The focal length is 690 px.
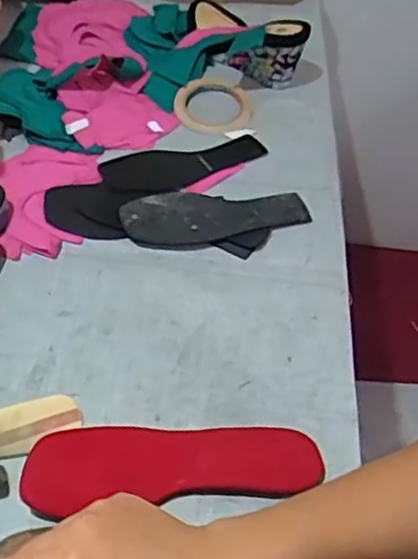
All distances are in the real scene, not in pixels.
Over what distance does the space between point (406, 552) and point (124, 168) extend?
58.1 cm

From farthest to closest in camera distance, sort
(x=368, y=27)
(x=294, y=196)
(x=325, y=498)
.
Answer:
(x=368, y=27), (x=294, y=196), (x=325, y=498)

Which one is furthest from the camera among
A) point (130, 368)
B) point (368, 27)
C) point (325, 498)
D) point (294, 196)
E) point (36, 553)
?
point (368, 27)

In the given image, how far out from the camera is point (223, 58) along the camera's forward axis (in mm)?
978

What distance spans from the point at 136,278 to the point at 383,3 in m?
0.943

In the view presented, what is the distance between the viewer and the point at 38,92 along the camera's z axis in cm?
87.7

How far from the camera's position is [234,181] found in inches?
32.61

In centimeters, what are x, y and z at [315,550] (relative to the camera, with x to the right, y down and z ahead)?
(5.6, 14.3, 36.5)

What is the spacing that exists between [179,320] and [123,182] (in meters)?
0.214

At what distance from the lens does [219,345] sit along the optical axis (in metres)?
0.676

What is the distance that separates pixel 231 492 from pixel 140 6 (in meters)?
0.808

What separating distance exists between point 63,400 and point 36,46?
1.995ft

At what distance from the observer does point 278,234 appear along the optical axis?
2.540 ft

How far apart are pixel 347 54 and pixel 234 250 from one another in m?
0.942

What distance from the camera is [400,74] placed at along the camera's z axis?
5.236 feet

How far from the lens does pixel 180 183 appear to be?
2.689 ft

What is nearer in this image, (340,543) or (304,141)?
(340,543)

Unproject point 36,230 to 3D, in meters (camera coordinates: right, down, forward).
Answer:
(-0.193, -0.055, 0.758)

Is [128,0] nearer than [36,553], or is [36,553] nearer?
[36,553]

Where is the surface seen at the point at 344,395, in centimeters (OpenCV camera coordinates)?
(12.5, 10.7, 64.5)

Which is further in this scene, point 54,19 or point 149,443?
point 54,19

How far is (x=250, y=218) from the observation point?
0.771 m

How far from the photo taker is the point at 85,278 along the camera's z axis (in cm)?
72.5
